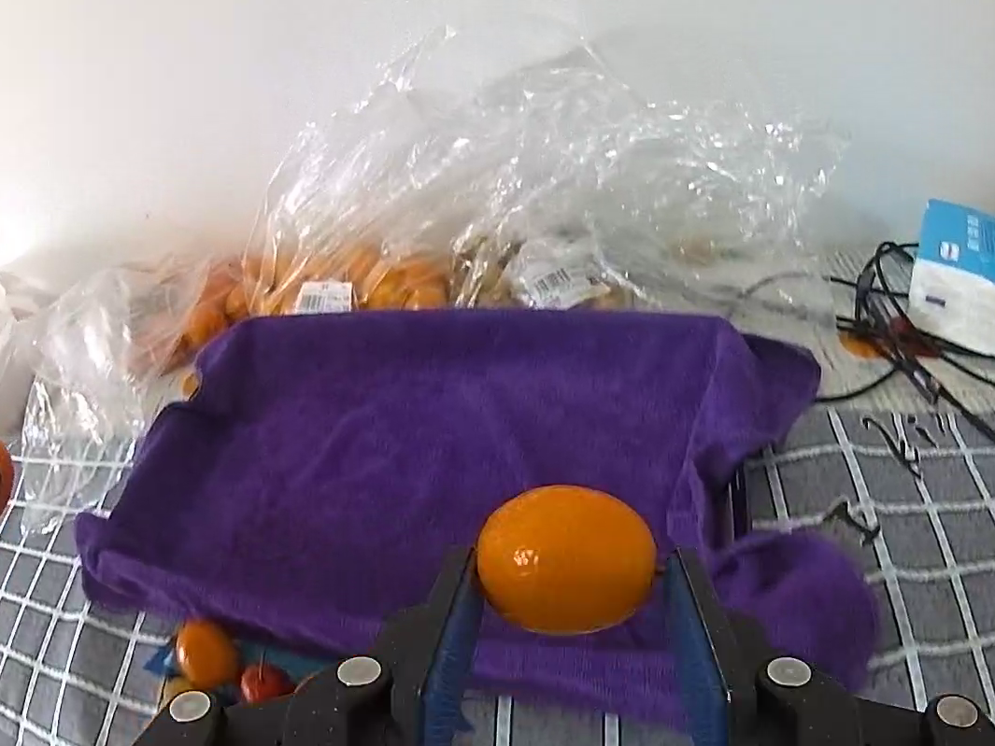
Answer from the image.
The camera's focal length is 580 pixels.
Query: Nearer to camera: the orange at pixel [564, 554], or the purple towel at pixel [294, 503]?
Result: The orange
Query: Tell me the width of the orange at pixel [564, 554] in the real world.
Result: 1.4in
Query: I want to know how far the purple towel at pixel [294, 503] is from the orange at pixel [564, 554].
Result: 9.2in
